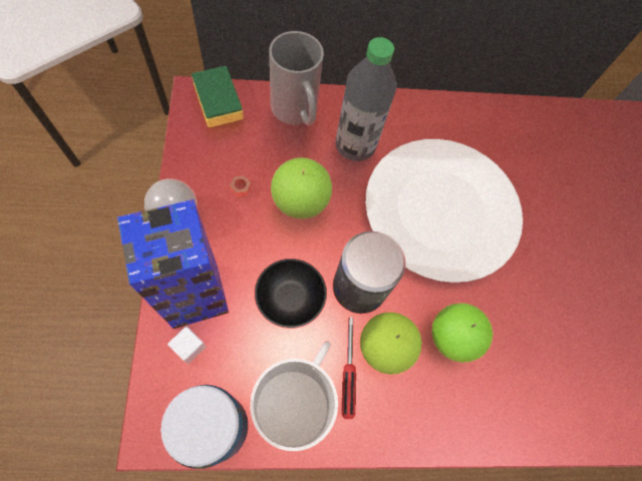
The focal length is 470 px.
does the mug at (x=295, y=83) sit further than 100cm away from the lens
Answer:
Nope.
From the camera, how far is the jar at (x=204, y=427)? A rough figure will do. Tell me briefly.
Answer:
About 44cm.
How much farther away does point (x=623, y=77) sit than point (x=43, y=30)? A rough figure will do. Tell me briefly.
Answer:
My estimate is 74cm.
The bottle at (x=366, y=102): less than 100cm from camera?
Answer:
Yep.
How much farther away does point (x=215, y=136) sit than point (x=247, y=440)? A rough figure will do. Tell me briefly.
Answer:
Estimated 16cm.
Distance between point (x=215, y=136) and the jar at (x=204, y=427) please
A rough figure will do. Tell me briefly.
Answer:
Approximately 43cm.
